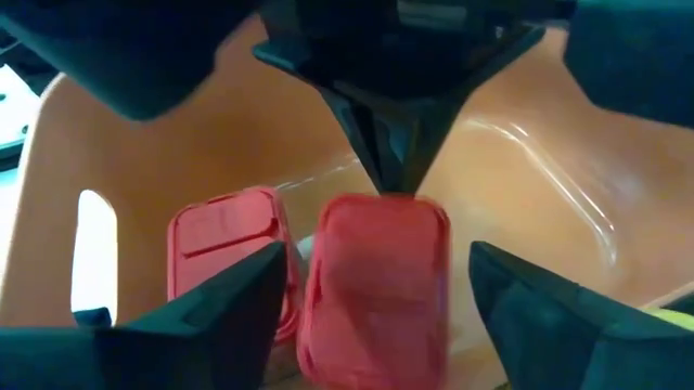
fingertips → the red boxy tin at pixel (372, 347): 2.7 cm.
